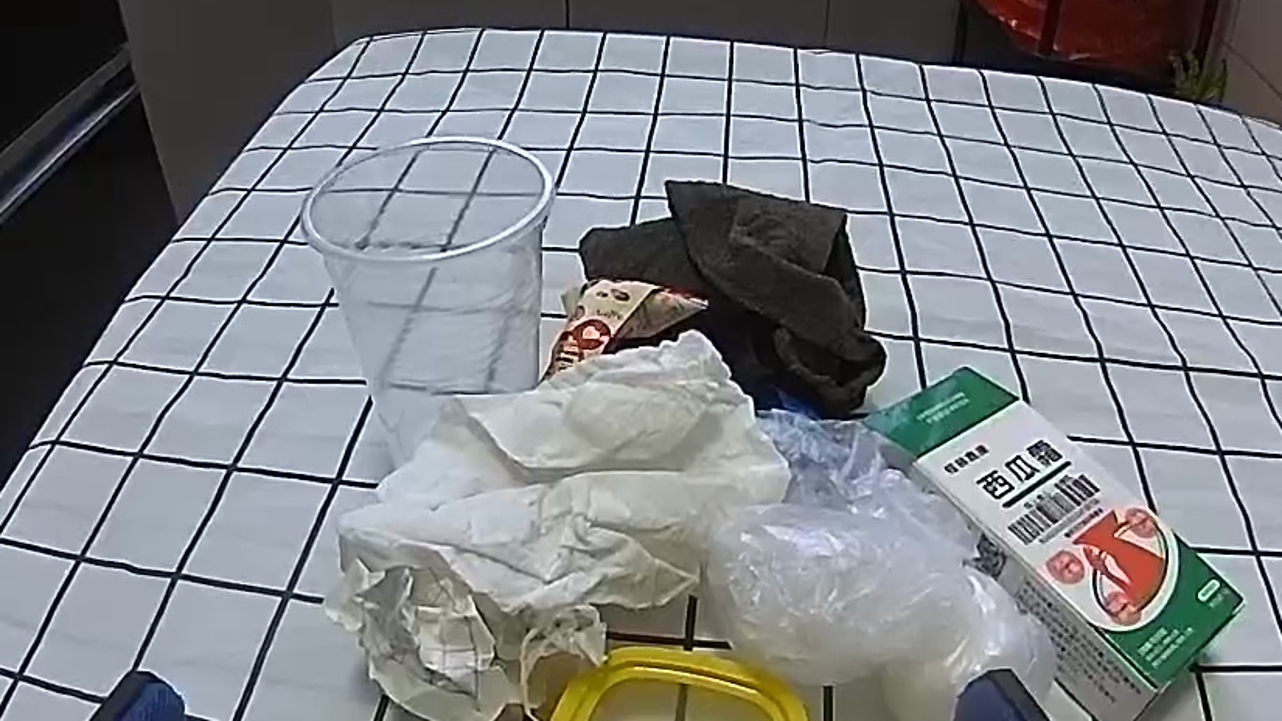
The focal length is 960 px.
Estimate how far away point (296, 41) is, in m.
1.19
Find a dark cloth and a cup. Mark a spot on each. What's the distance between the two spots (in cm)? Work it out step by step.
Dark cloth: pixel (776, 268), depth ≈ 28.9 cm
Cup: pixel (404, 288), depth ≈ 24.6 cm
Difference across the image ≈ 10.8 cm
Depth difference = 28.9 − 24.6 = 4.3 cm
Straight-line distance = √(difference across the image² + depth difference²) = √(10.8² + 4.3²) = 11.6 cm
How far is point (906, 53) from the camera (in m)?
1.18
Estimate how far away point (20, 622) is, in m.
0.27
